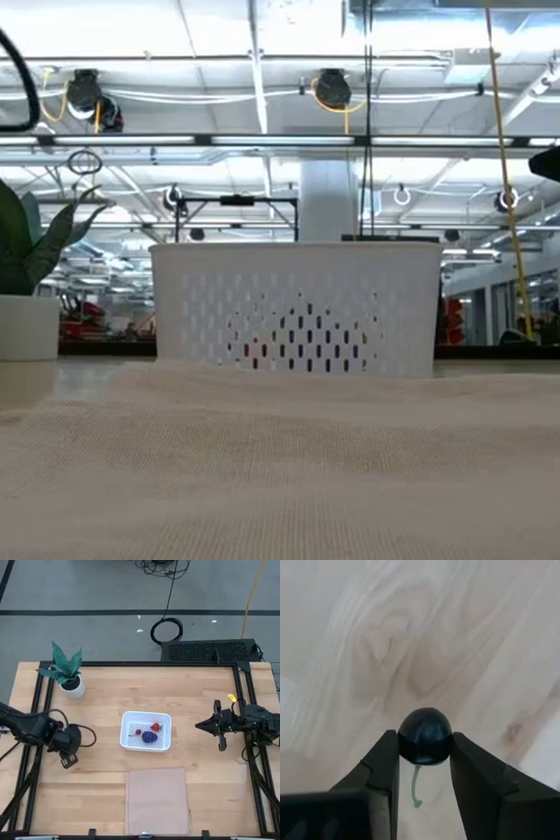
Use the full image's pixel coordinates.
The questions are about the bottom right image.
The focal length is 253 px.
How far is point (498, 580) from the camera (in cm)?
14.2
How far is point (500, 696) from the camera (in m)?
0.155
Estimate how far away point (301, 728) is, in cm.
14.6
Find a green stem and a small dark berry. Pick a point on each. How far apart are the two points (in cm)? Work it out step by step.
Green stem: pixel (417, 802), depth ≈ 16.3 cm
Small dark berry: pixel (425, 735), depth ≈ 9.0 cm
Gap across the image ≈ 5.4 cm
Depth gap = 16.3 - 9.0 = 7.3 cm
Total distance = sqrt(gap across the image^2 + depth gap^2) = sqrt(5.4^2 + 7.3^2) = 9.1 cm
